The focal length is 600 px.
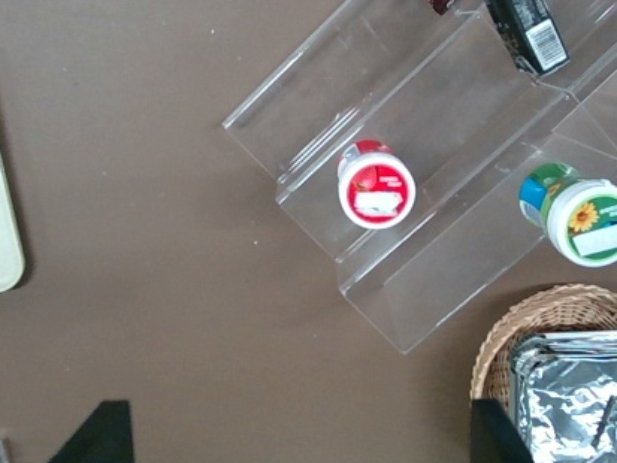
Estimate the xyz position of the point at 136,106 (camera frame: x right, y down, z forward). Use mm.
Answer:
(-163, -119, 568)

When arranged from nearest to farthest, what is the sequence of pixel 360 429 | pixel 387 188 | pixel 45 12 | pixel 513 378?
pixel 387 188, pixel 45 12, pixel 513 378, pixel 360 429

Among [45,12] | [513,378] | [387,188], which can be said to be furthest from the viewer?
[513,378]

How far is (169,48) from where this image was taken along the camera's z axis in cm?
54.9

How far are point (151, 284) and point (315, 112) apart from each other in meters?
0.247

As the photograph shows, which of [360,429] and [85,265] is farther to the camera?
[360,429]

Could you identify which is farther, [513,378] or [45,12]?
[513,378]

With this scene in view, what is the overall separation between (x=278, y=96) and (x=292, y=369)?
296 millimetres

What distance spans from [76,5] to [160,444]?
1.535ft

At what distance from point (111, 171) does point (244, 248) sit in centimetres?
15.0

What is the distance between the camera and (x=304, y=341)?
0.645 metres

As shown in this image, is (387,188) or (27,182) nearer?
(387,188)

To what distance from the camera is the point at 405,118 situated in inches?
22.30

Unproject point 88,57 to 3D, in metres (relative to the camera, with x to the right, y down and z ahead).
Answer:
(-0.202, -0.161, 0.554)

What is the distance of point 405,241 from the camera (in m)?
0.592

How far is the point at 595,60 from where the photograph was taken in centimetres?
52.2

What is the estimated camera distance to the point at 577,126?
54.4 centimetres

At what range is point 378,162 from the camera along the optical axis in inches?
15.19

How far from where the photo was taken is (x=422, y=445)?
685mm

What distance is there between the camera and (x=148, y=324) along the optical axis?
25.38 inches

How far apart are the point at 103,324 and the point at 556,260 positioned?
484 millimetres

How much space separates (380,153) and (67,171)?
34.4cm

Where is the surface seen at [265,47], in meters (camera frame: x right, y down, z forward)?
(-0.040, -0.172, 0.547)
